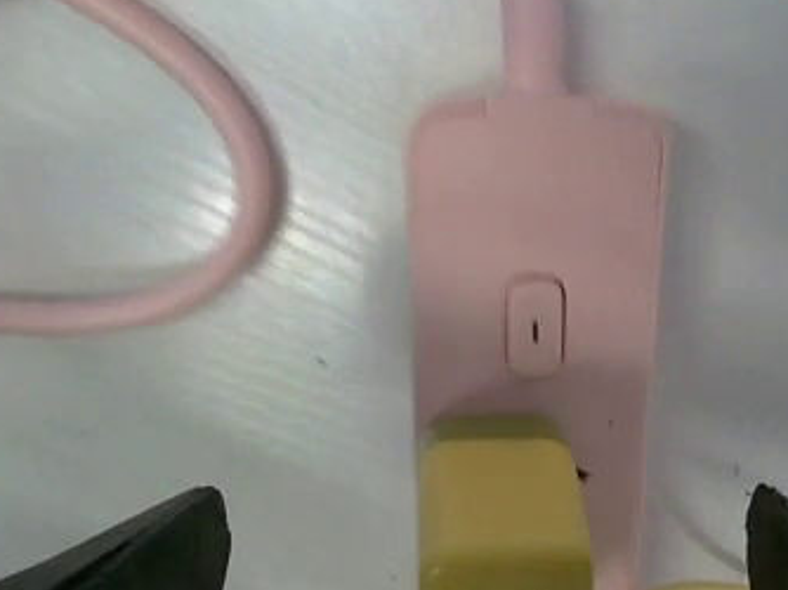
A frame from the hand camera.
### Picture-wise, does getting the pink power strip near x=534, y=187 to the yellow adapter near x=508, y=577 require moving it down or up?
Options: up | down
down

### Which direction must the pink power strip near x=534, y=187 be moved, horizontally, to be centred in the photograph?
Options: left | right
left

